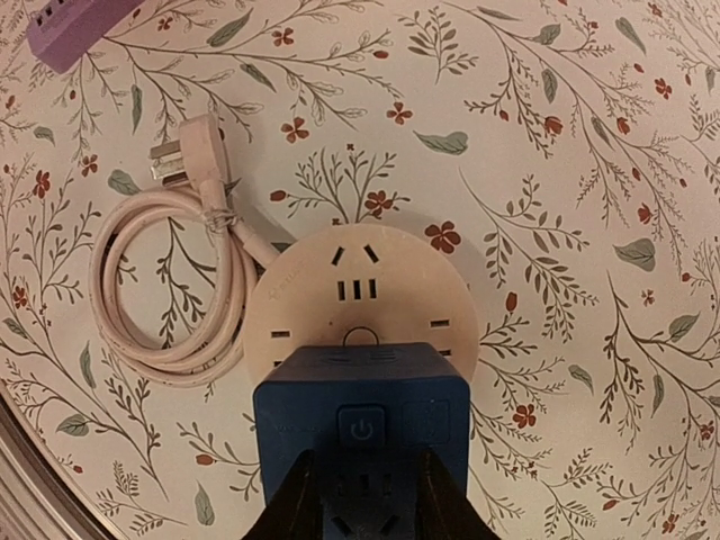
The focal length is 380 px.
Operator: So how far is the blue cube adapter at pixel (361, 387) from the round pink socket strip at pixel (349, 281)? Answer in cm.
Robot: 6 centimeters.
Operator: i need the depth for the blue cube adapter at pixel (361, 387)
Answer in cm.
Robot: 10 centimeters.
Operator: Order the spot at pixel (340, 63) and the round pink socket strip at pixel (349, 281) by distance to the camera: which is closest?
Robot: The round pink socket strip at pixel (349, 281).
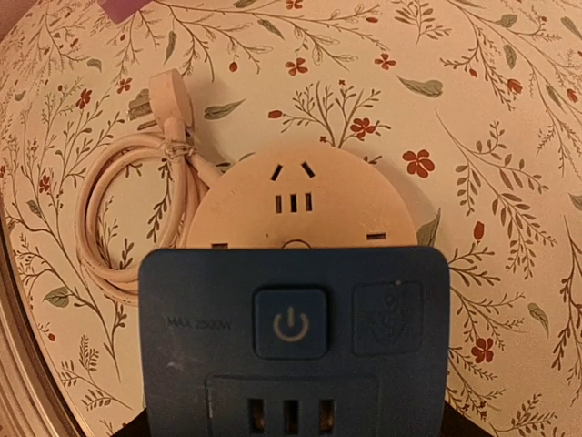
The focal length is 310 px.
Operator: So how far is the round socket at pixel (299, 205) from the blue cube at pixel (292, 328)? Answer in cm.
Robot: 8 centimeters.
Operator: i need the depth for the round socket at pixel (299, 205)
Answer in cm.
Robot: 13 centimeters.
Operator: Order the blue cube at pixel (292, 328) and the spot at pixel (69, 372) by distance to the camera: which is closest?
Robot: The blue cube at pixel (292, 328).
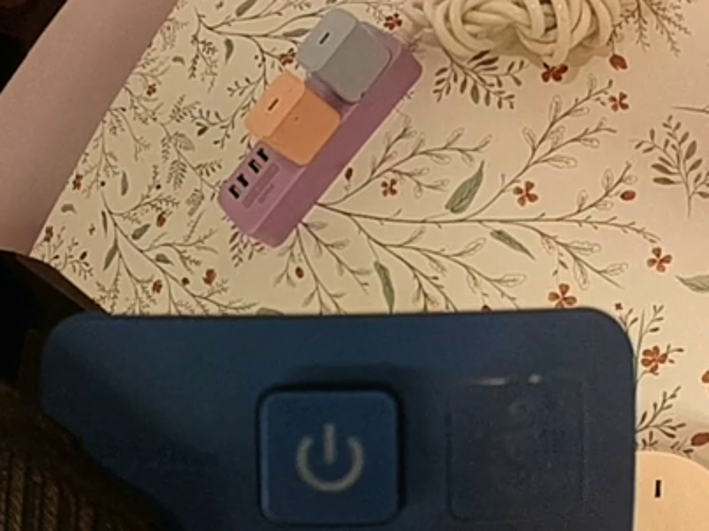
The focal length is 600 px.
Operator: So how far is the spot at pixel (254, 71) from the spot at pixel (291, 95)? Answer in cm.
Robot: 15 centimeters.
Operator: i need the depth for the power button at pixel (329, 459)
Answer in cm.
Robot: 5 centimeters.
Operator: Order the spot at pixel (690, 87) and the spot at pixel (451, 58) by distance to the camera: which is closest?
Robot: The spot at pixel (690, 87).
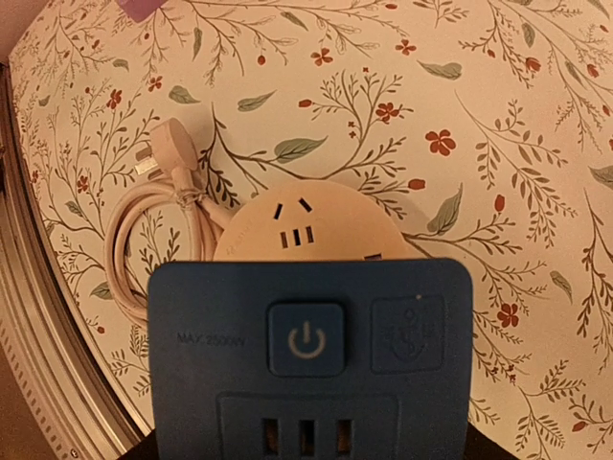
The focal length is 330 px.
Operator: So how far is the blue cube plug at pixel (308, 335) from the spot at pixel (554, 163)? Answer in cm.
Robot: 19 centimeters.
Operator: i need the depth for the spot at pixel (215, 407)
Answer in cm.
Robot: 5 centimeters.
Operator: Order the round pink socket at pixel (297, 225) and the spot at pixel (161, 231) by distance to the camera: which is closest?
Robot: The round pink socket at pixel (297, 225).
